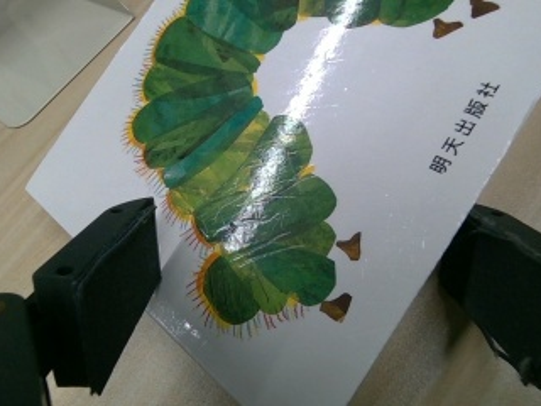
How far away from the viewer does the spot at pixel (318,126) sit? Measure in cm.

9 centimeters

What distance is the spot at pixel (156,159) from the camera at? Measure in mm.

104 millimeters

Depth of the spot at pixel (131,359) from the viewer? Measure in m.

0.11 meters

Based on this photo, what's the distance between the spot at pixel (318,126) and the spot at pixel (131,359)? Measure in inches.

4 inches

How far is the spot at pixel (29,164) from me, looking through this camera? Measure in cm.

16 centimeters

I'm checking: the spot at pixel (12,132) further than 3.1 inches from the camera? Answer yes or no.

yes

